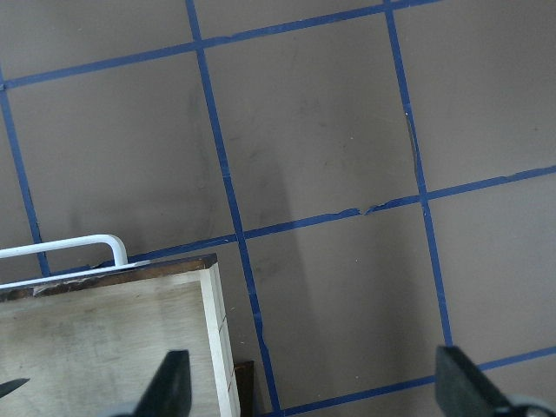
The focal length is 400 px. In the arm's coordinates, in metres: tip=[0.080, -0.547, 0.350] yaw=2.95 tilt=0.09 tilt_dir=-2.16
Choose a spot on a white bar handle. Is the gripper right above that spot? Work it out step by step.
White bar handle: at (118, 249)
Where the gripper would land: (281, 250)
Error right in the picture: about -0.149 m
Error up in the picture: about 0.021 m
Picture right, in the arm's axes = (cos(yaw), sin(yaw)) = (cos(2.95), sin(2.95)) = (-0.982, 0.190)
Picture up, in the arm's axes = (-sin(yaw), cos(yaw)) = (-0.190, -0.982)
Move = error right * picture right + error up * picture up = -0.149 * (-0.982, 0.190) + 0.021 * (-0.190, -0.982) = (0.142, -0.049) m
New position = tip + move = (0.080, -0.547) + (0.142, -0.049) = (0.222, -0.596) m
Distance to move = sqrt(0.142^2 + (-0.049)^2) = 0.150 m
Lined up (within 0.02 m)? 0.150 >= 0.02, so no
